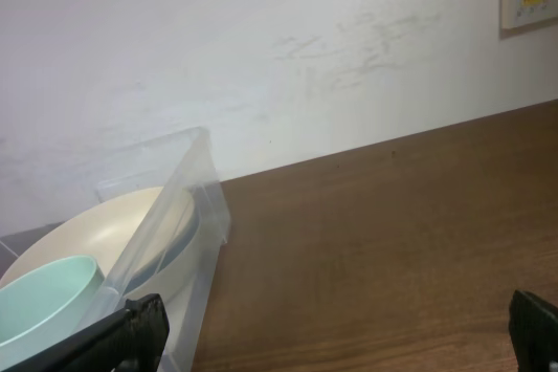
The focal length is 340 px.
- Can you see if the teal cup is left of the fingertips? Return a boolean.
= true
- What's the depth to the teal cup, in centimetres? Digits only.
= 23.4
